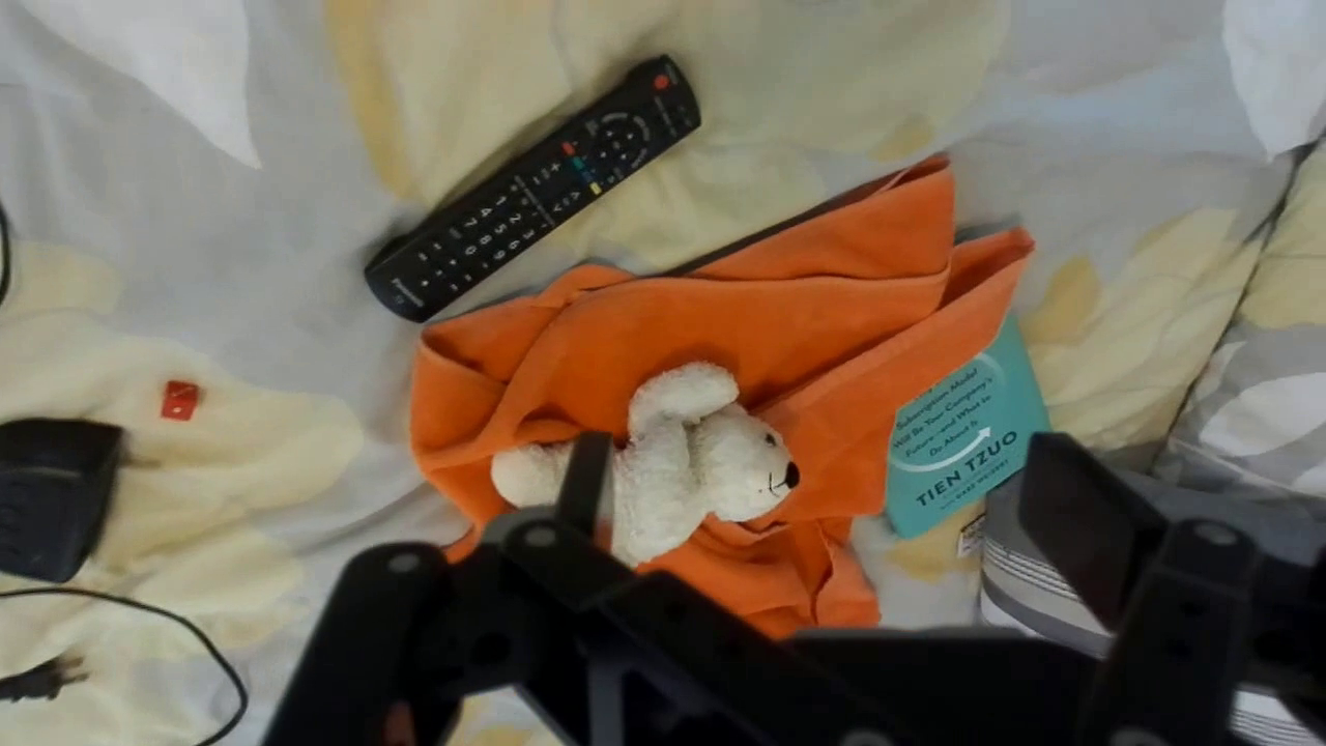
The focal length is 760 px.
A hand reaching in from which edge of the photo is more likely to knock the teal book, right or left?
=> right
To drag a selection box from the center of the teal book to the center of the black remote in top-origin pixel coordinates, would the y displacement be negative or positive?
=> negative
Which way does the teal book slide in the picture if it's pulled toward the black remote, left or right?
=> left
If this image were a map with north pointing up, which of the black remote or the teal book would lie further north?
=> the black remote
